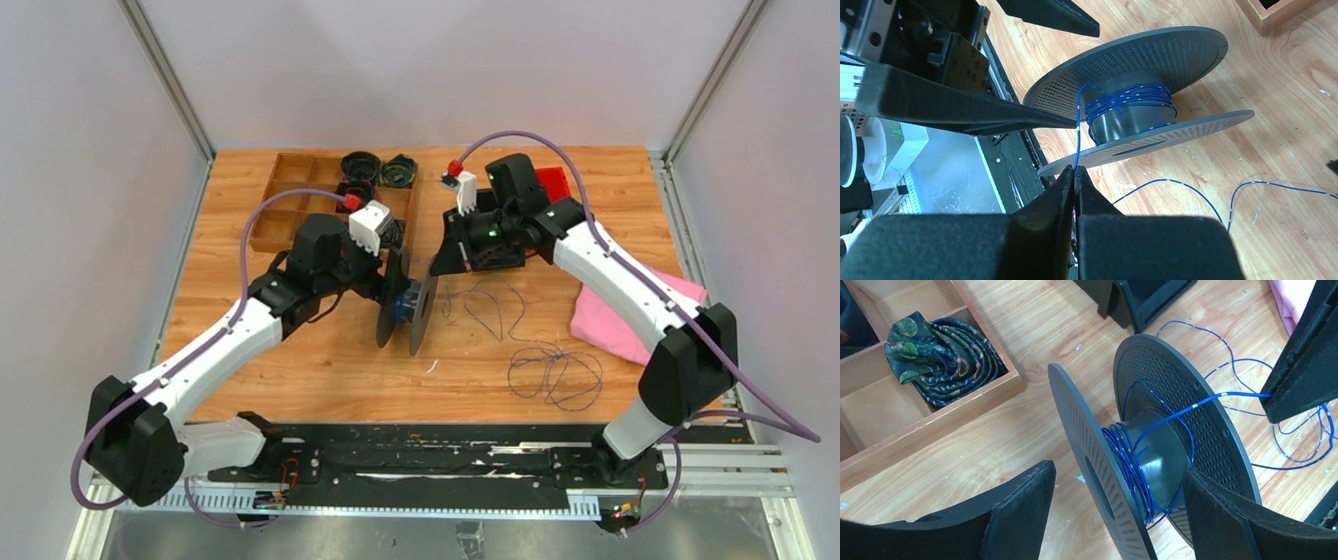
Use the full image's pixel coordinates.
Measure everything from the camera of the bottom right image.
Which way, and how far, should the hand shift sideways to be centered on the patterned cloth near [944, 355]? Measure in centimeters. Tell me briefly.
Probably 16.3 centimeters left.

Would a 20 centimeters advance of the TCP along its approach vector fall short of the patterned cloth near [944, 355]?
Nope.

